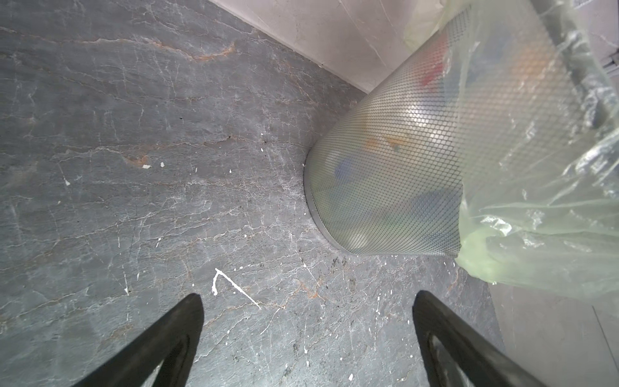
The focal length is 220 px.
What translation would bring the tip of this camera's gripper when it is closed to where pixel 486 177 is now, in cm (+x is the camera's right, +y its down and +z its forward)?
(12.0, -5.4, 5.2)

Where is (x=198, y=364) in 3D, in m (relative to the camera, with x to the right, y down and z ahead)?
(-0.107, 0.163, 0.208)

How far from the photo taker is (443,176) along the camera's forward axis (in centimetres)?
18.4

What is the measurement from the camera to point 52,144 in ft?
0.632

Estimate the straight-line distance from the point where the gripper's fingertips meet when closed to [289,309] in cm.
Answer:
20.6

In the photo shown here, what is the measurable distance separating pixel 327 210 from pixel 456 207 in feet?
0.514

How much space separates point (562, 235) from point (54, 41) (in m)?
0.449

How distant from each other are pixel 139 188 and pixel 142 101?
0.313ft

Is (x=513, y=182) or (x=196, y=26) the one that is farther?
(x=196, y=26)

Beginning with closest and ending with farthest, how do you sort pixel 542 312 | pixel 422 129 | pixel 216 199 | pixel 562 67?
pixel 562 67 → pixel 422 129 → pixel 216 199 → pixel 542 312

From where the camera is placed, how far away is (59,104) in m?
0.203

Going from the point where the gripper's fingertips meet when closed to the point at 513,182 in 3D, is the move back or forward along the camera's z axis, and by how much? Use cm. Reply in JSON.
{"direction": "forward", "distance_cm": 4.0}

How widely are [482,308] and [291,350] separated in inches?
22.84

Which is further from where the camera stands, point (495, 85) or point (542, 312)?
point (542, 312)

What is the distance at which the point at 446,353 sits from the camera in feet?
0.264

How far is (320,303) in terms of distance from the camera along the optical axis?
30.1cm

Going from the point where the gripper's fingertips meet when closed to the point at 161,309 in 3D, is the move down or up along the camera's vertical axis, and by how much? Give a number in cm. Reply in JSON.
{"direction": "down", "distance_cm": 6.0}

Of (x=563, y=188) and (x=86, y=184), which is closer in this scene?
(x=563, y=188)

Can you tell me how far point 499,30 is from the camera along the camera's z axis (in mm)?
131

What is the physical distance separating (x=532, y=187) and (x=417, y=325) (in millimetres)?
106

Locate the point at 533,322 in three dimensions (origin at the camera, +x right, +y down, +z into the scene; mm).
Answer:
(608, 357, 591)

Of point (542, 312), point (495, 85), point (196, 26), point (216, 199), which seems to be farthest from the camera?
point (542, 312)

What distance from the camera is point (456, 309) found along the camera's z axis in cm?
49.6

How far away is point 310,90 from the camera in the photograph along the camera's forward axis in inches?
16.37

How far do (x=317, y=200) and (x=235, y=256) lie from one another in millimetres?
129

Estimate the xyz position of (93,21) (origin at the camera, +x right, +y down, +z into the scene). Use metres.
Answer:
(-0.238, -0.165, 0.238)

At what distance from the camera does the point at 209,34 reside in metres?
0.318
